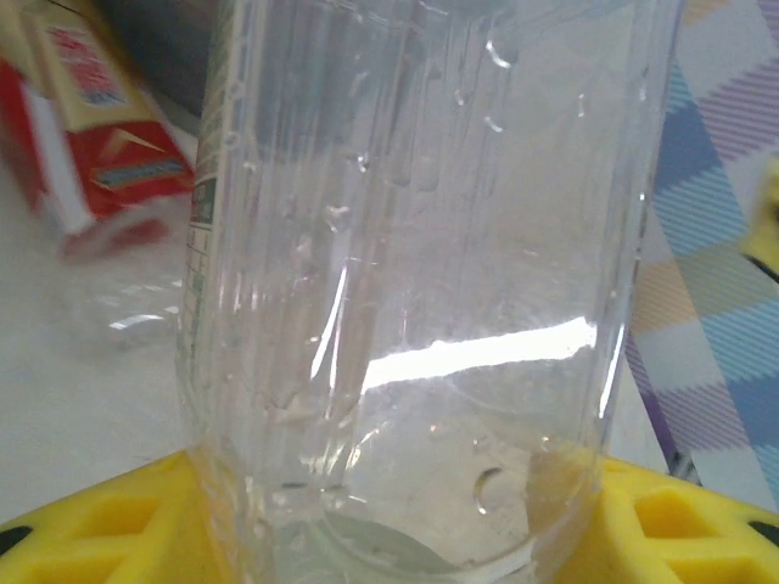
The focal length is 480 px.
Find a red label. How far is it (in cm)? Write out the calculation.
Position in the image: (99, 88)
Endpoints: (65, 28), (109, 106)
Span in the image = √((109 - 65)² + (106 - 28)²) = 90 px
Physical span ≈ 3.8 cm
Depth = focal length × physical span / span in the image = 480 × 3.8 / 90 = 20.3 cm
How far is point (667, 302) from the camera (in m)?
0.648
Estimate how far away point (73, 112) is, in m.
0.194
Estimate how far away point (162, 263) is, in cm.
26.5
